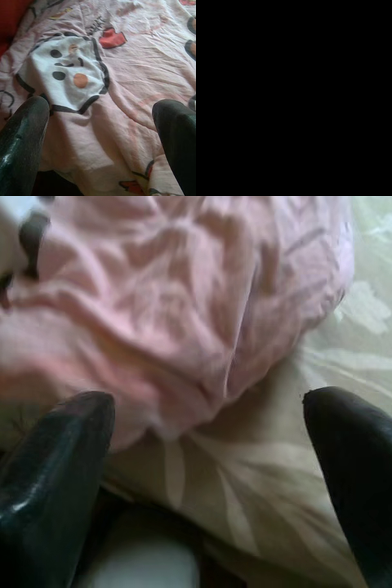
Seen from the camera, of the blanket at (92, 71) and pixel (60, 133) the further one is the blanket at (92, 71).
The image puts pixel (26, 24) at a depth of 0.49 meters.
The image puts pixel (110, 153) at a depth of 0.25 meters.
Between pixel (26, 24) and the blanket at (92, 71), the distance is 0.31 meters.
